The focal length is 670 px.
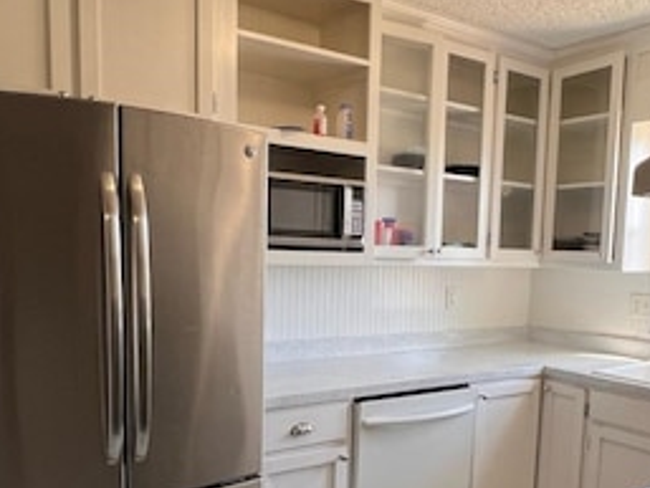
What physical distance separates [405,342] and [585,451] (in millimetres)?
991

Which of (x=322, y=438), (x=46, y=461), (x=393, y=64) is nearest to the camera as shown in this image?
(x=46, y=461)

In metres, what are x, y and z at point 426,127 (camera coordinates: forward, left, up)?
(3.02, -0.47, 0.49)

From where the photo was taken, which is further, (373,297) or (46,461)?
(373,297)

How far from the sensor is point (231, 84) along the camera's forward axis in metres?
2.35

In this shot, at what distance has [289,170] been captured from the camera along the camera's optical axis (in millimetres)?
2512

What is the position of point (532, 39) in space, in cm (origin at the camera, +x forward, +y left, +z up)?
(328, -102, 96)

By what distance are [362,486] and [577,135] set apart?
6.76 feet

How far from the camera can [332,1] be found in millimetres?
2786

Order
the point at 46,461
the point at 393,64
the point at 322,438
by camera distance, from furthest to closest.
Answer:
the point at 393,64, the point at 322,438, the point at 46,461

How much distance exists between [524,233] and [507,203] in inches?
7.7

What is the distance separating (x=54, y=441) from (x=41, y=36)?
114cm

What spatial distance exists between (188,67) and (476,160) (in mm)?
1494

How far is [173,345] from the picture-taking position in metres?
1.85

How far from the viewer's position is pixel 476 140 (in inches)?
127

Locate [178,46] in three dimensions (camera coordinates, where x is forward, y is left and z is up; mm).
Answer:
(2272, 448, 603)

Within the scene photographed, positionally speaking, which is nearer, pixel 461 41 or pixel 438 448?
pixel 438 448

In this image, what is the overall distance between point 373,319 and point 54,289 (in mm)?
1745

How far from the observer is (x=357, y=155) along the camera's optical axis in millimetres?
2689

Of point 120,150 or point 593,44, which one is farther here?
point 593,44

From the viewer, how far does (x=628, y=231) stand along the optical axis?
299 centimetres

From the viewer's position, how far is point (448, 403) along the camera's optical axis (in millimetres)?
2592

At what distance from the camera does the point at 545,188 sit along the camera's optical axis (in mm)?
3382
